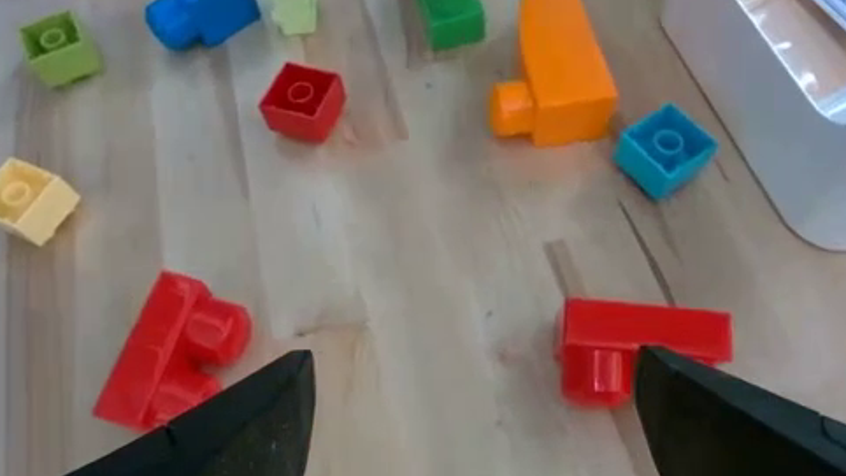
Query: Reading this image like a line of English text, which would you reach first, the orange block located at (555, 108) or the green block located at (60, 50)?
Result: the green block
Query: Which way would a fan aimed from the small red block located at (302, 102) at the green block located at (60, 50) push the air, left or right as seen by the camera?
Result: left
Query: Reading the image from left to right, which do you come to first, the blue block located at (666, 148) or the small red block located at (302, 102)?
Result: the small red block
